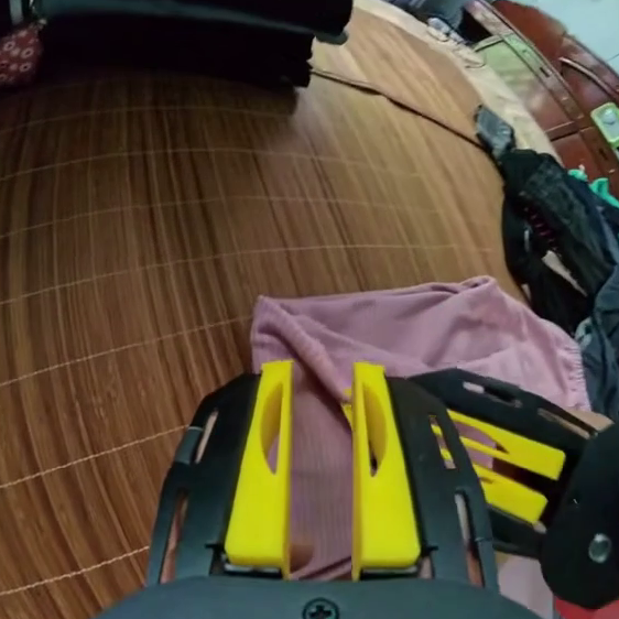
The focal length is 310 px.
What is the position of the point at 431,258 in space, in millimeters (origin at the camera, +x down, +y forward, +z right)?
(-85, 468, 189)

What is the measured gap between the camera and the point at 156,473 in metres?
0.209

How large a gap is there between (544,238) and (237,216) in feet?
2.620

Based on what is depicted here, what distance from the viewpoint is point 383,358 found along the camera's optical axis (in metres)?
0.323

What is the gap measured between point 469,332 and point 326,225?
25.0cm

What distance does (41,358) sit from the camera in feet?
0.653

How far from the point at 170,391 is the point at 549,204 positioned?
93.8cm

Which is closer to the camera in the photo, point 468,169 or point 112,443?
point 112,443

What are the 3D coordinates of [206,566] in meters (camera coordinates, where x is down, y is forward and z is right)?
(0.053, 0.049, -0.023)

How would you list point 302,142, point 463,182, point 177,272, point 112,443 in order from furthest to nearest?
1. point 463,182
2. point 302,142
3. point 177,272
4. point 112,443

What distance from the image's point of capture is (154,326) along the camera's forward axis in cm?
25.3

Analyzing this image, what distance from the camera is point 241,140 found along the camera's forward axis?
37.5 centimetres

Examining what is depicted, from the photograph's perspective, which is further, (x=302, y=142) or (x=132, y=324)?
(x=302, y=142)

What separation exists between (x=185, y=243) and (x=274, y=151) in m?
0.190

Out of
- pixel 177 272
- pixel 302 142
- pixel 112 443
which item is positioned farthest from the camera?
pixel 302 142

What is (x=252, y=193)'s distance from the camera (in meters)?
0.351

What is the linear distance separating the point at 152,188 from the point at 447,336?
39.1cm

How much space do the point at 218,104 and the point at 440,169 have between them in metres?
0.450

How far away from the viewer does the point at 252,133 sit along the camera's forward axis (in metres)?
0.388

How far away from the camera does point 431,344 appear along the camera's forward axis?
0.366 metres

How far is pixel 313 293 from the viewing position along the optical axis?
1.112 ft

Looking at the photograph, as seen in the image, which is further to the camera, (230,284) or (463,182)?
(463,182)

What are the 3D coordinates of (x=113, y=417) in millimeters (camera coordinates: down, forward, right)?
(80, 211, -159)
